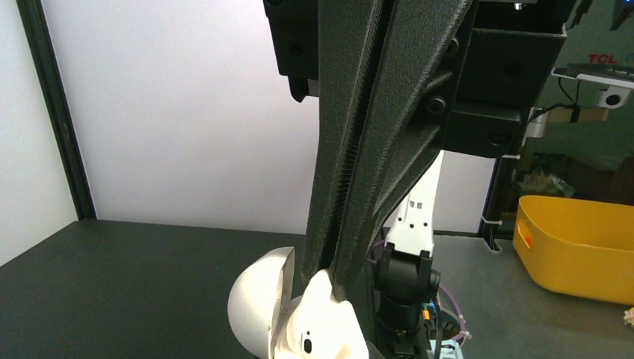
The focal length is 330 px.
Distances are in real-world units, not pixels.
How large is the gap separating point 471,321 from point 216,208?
1.990ft

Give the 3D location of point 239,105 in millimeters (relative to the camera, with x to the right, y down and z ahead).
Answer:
(-179, -170, 725)

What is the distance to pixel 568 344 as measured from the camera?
49.5 cm

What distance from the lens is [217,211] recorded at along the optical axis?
82.0 centimetres

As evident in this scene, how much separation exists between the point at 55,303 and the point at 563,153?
3.292 m

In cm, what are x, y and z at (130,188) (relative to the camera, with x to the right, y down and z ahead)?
(-47.8, 1.5, 81.7)

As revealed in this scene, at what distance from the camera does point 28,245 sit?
704 mm

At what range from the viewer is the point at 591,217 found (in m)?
0.704

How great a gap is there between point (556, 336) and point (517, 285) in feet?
0.396

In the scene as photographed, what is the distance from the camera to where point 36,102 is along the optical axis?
0.700m

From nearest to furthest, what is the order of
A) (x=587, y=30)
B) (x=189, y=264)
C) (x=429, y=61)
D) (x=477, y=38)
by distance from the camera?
(x=429, y=61) < (x=477, y=38) < (x=189, y=264) < (x=587, y=30)

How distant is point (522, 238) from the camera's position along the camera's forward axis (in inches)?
26.07

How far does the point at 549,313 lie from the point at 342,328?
24.82 inches

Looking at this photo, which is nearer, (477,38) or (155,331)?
(477,38)

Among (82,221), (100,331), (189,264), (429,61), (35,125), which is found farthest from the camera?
(82,221)

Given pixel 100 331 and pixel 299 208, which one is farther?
pixel 299 208

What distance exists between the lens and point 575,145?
262.5 cm

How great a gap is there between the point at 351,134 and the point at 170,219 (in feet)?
2.808

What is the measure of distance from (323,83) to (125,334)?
558 millimetres

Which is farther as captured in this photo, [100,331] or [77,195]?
[77,195]

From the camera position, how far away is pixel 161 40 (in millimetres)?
686

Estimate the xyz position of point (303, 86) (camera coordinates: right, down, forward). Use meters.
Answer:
(-0.007, -0.045, 0.154)

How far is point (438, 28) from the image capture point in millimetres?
81
